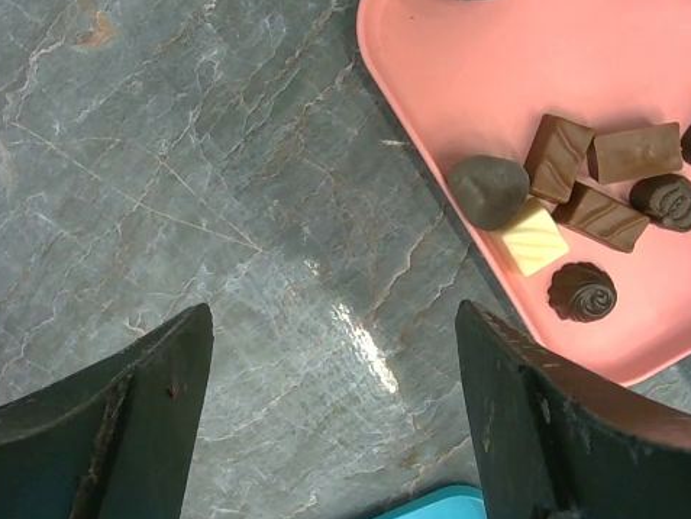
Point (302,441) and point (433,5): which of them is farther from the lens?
My answer is point (302,441).
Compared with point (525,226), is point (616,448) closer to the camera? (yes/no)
Yes
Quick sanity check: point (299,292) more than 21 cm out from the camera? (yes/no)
Yes
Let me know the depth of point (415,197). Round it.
The depth is 26 cm.
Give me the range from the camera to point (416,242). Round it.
Point (416,242) sits about 27 cm away.
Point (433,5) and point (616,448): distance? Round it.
Best guess: 22 cm.
